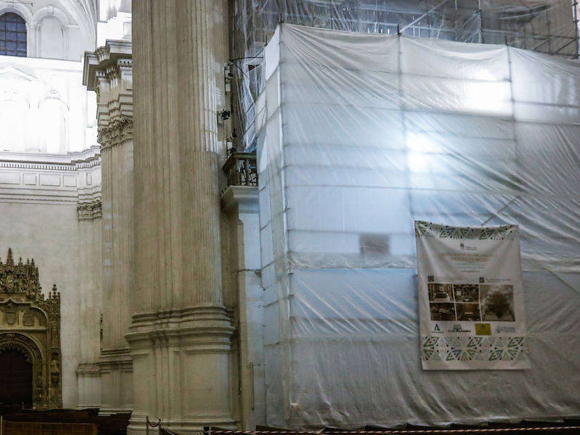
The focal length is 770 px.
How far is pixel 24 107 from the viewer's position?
30.8 metres

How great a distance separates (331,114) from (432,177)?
1.99m

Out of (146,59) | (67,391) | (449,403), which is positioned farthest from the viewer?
(67,391)

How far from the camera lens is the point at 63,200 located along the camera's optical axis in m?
30.1

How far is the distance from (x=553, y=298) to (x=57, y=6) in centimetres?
2574

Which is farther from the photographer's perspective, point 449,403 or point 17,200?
point 17,200

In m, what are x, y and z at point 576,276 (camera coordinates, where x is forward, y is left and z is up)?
(13.46, -4.81, -0.99)

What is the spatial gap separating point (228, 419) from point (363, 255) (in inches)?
139

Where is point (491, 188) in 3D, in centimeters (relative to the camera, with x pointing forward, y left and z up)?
(1329, -335, 48)

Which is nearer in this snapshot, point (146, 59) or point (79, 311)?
point (146, 59)

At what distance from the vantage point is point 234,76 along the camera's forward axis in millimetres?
14610

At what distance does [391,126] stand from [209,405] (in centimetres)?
548

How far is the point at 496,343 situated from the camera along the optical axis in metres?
12.6

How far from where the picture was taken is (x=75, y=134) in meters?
31.2

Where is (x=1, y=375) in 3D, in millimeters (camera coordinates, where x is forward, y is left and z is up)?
(28151, 10783, -5940)

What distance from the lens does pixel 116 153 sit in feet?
71.5

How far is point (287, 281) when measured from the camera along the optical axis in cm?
1176

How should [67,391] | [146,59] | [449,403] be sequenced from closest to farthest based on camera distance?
[449,403] → [146,59] → [67,391]

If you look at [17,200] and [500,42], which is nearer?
[500,42]

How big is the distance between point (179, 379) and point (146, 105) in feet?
17.0

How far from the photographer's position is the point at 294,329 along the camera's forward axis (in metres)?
11.5

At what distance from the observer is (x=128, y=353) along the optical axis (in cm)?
2025

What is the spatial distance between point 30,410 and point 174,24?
53.3 ft
